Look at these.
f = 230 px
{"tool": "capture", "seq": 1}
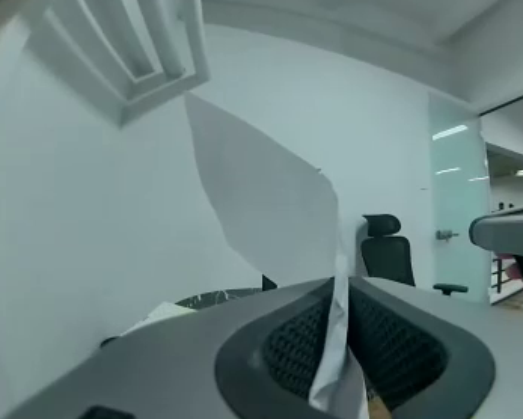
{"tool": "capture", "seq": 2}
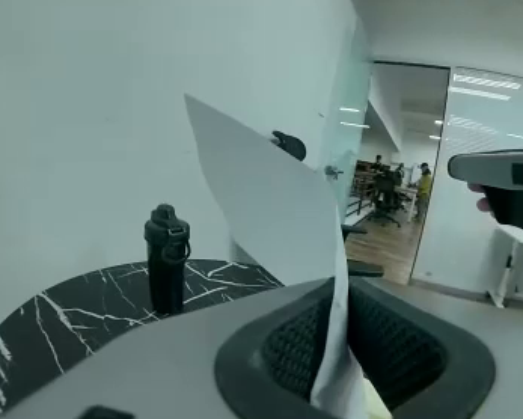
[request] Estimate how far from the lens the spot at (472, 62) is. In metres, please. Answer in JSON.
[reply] {"estimate_m": 1.31}
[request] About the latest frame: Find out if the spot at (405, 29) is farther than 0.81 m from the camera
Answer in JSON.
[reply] {"estimate": true}
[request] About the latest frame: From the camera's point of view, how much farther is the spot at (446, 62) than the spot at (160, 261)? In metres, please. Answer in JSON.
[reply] {"estimate_m": 1.04}
